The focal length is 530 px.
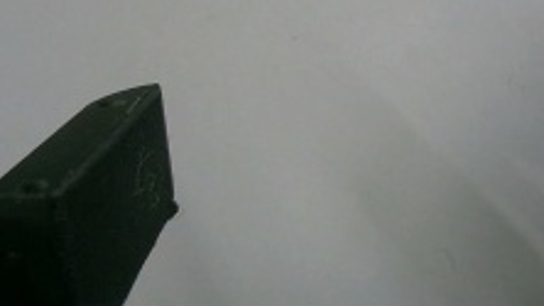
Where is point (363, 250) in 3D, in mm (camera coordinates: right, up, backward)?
(25, -26, -142)

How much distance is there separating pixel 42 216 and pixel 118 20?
16.7cm

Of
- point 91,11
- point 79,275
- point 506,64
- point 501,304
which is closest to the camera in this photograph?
point 79,275

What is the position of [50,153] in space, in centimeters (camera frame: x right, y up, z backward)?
(-3.1, 0.0, -8.0)

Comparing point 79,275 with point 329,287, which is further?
point 329,287

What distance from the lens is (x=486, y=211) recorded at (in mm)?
134

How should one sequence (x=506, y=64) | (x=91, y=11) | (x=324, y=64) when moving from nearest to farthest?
(x=506, y=64) < (x=324, y=64) < (x=91, y=11)

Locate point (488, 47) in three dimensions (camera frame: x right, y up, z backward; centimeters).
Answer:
(6.6, 3.2, -15.3)

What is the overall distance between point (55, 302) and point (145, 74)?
0.14 m

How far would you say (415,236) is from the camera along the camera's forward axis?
5.44 inches

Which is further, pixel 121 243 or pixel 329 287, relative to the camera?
pixel 329 287

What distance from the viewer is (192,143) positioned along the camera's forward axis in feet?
0.59

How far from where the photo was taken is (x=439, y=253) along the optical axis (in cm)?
13.4

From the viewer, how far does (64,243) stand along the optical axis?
71 millimetres

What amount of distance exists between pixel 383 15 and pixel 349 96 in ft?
0.11

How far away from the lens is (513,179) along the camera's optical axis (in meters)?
0.13

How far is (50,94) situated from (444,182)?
154 millimetres

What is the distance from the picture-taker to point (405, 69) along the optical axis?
0.529 ft

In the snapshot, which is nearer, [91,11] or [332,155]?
[332,155]

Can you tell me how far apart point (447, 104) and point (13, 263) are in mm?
118

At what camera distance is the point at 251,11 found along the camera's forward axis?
0.20 m

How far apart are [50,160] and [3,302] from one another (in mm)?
19

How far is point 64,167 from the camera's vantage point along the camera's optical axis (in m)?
0.07
